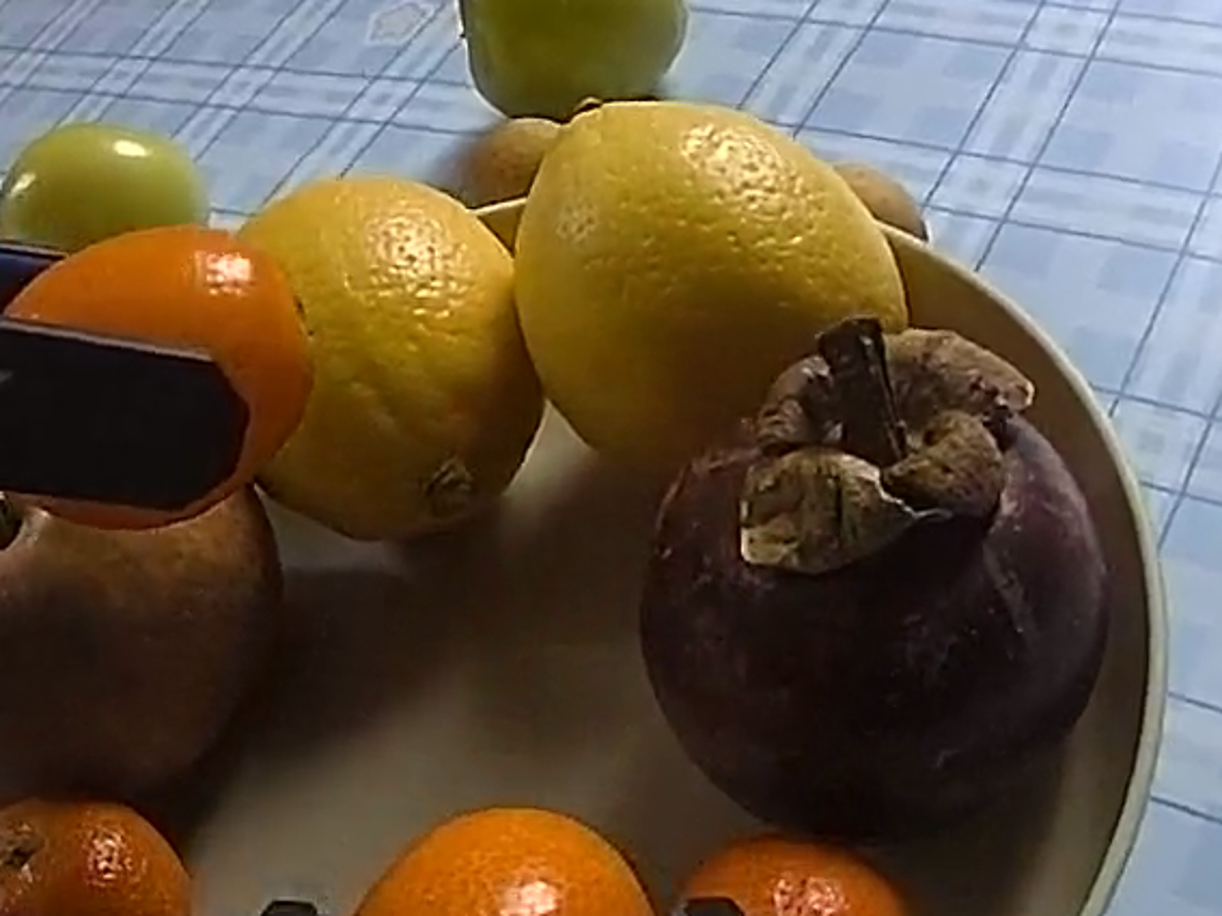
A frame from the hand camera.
1. From this photo, how wide is the mangosteen near (878, 585) in m?
0.059 m
2. Estimate the distance between the camera and the cream plate near (457, 671). In m, please.
0.260 m
